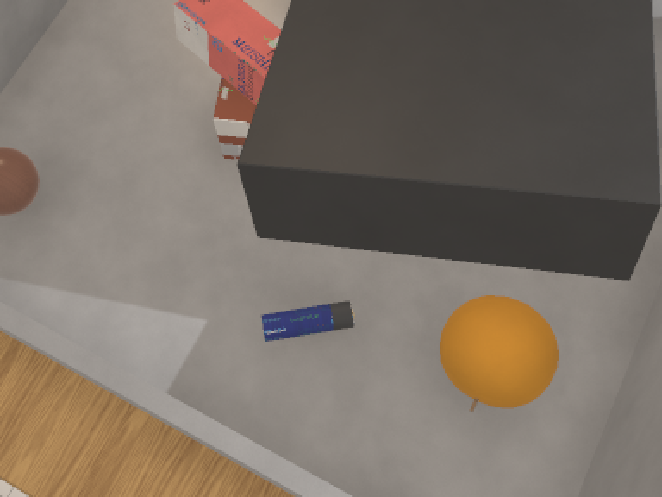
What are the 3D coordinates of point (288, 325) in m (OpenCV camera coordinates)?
(-0.033, 0.059, 0.609)

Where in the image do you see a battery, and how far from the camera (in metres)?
(307, 321), 0.610 metres

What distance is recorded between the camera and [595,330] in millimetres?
631

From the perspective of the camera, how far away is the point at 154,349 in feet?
2.043

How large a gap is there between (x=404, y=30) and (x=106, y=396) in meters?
0.357

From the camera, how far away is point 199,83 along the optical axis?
0.700m

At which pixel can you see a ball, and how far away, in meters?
(2, 182), 0.612 meters

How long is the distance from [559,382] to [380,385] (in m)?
0.135

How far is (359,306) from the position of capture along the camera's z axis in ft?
2.085

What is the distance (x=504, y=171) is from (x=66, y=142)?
418mm

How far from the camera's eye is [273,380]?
61.6 centimetres

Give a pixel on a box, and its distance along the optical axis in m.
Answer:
[462,111], 0.448 m

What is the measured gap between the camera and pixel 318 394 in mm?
613

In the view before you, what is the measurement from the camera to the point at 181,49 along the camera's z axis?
71.2 cm

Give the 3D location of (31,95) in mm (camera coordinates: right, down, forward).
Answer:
(-271, -138, 696)

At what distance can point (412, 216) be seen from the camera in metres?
0.451
